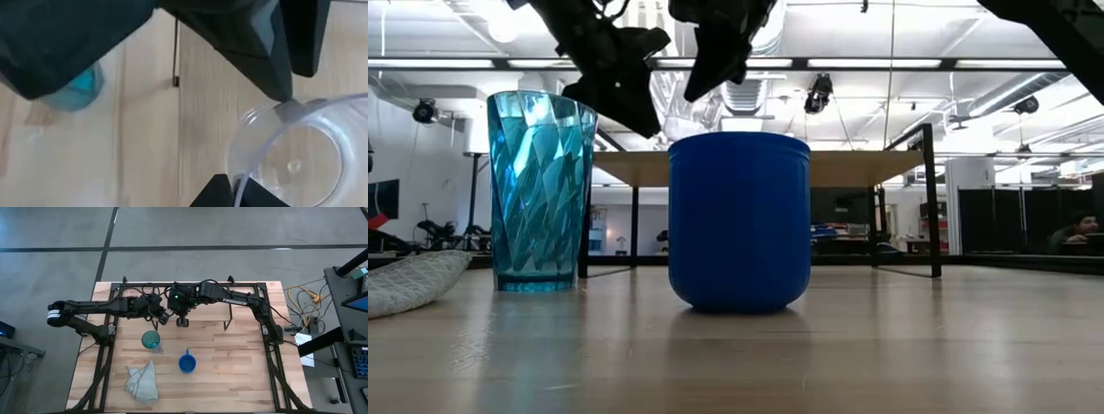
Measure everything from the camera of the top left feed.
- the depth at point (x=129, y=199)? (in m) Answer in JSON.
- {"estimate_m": 0.311}
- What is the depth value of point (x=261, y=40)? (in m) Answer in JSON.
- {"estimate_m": 0.112}
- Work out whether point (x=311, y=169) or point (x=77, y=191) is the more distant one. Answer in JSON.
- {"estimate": "point (x=77, y=191)"}
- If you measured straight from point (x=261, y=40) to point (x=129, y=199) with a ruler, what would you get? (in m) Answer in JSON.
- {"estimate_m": 0.237}
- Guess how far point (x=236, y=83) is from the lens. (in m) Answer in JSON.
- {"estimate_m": 0.191}
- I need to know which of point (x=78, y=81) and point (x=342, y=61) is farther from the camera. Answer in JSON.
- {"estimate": "point (x=78, y=81)"}
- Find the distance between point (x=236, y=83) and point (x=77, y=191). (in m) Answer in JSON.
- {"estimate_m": 0.195}
